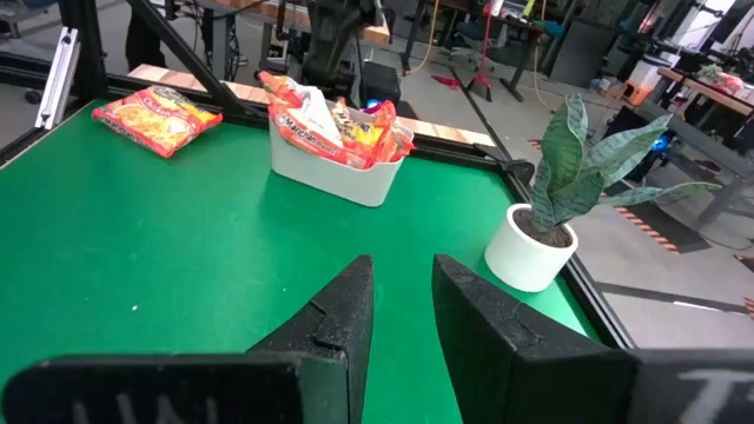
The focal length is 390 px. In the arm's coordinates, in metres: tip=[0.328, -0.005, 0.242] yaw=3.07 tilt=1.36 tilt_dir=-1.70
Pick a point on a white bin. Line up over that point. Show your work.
White bin: at (359, 186)
Where the gripper would land: below the picture
Error right in the picture ≈ 0.013 m
Error up in the picture ≈ 0.401 m
Picture right, in the arm's axes = (cos(yaw), sin(yaw)) = (cos(3.07), sin(3.07)) = (-0.997, 0.072)
Picture up, in the arm's axes = (-sin(yaw), cos(yaw)) = (-0.072, -0.997)
Move = error right × picture right + error up × picture up = 0.013 × (-0.997, 0.072) + 0.401 × (-0.072, -0.997) = (-0.042, -0.399) m
Goal = tip + move = (0.328, -0.005) + (-0.042, -0.399) = (0.286, -0.404) m
Length of the move = √((-0.042)² + (-0.399)²) = 0.401 m
Lined up before the move (within 0.02 m)? 0.401 ≥ 0.02, so no
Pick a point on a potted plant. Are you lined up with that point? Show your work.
Potted plant: at (533, 246)
Where the gripper would land: below the picture
Error right in the picture ≈ 0.217 m
Error up in the picture ≈ 0.278 m
Picture right, in the arm's axes = (cos(yaw), sin(yaw)) = (cos(3.07), sin(3.07)) = (-0.997, 0.072)
Picture up, in the arm's axes = (-sin(yaw), cos(yaw)) = (-0.072, -0.997)
Move = error right × picture right + error up × picture up = 0.217 × (-0.997, 0.072) + 0.278 × (-0.072, -0.997) = (-0.236, -0.262) m
Goal = tip + move = (0.328, -0.005) + (-0.236, -0.262) = (0.092, -0.267) m
Length of the move = √((-0.236)² + (-0.262)²) = 0.353 m
Lined up (within 0.02 m)? 0.353 ≥ 0.02, so no
